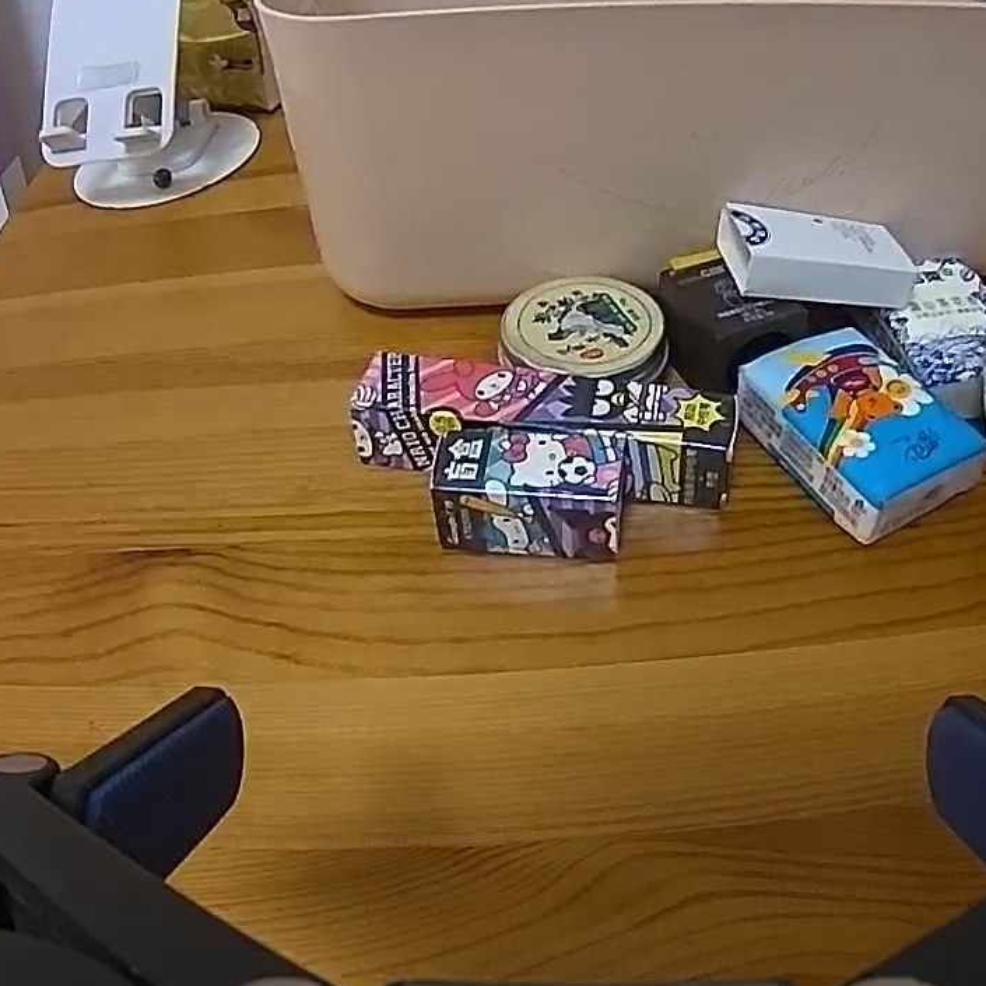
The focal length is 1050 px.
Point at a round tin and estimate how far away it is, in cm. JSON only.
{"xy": [585, 326], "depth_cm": 33.0}
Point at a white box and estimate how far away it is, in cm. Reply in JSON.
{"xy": [813, 249], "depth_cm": 31.7}
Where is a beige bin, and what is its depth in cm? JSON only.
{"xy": [680, 86], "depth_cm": 29.6}
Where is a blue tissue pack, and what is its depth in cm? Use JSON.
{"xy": [862, 431], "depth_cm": 29.1}
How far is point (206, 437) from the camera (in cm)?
32.7
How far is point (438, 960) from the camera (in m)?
0.21
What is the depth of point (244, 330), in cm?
36.8
